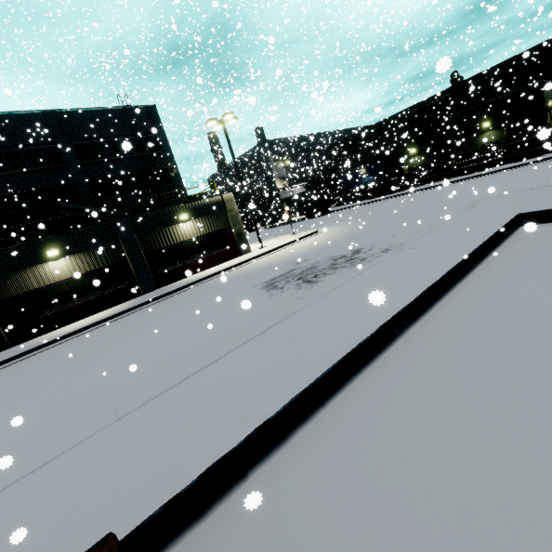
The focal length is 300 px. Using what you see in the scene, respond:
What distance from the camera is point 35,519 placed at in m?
3.51

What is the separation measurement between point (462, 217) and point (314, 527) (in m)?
13.0

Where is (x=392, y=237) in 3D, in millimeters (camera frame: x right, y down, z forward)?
(5528, -1824, 14237)

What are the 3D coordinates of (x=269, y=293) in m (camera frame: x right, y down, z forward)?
(-0.28, 0.66, 11.29)

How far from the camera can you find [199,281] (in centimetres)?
1826

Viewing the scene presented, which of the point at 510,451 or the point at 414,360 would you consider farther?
the point at 414,360

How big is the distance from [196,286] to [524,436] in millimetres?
16195

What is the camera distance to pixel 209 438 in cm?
398

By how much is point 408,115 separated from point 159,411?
5172cm

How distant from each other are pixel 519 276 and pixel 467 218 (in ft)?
19.5

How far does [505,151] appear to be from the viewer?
29.4 metres

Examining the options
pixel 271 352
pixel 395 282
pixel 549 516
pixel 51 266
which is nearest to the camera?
pixel 549 516

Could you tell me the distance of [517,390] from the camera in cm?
384

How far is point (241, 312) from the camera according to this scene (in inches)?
392

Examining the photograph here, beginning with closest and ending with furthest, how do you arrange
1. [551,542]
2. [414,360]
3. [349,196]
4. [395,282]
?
[551,542] < [414,360] < [395,282] < [349,196]

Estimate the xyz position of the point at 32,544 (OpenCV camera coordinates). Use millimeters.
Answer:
(-2647, 2918, 3169)

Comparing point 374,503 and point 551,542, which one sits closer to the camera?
point 551,542

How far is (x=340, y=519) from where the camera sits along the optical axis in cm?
297

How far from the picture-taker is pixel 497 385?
402 cm

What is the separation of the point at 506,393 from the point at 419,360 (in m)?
1.31

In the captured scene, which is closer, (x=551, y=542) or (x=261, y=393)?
(x=551, y=542)

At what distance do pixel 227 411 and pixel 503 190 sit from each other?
2050 cm

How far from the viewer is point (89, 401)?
6834mm
